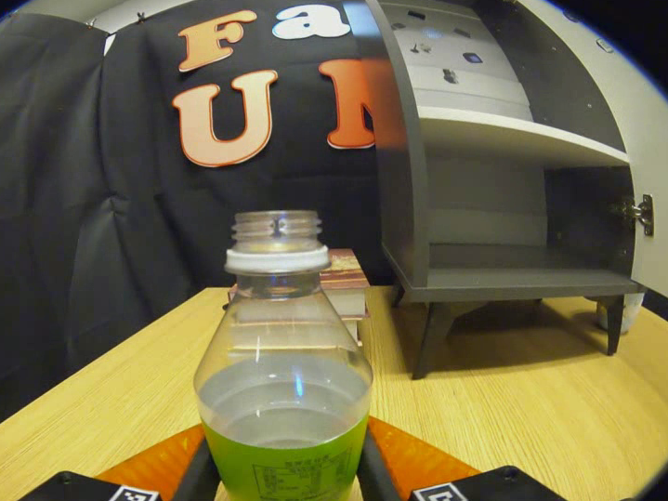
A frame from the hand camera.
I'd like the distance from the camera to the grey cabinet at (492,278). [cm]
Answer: Maybe 29.1 centimetres.
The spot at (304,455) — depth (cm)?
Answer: Looks like 7.2 centimetres.
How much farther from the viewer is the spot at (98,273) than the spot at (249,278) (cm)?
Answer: By about 51.2 centimetres.
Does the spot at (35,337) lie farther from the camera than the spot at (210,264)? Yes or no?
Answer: no
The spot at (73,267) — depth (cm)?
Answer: It's 52.9 centimetres away.
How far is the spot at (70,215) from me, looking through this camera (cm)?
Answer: The spot at (70,215) sits about 53.5 centimetres away.
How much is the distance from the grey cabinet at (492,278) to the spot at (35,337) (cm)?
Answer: About 86.0 centimetres, straight-line.
